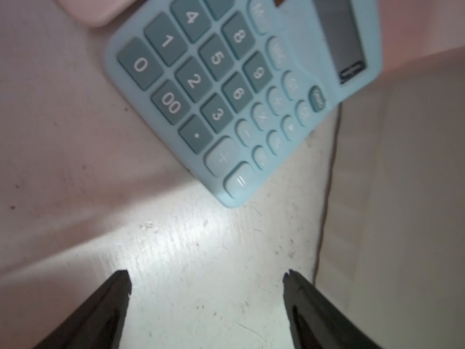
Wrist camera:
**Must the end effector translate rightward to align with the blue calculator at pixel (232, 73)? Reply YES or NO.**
YES

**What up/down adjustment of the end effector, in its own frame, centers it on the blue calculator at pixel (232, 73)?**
up by 8.4 cm

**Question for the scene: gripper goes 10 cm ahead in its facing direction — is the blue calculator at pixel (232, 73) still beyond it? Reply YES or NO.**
NO

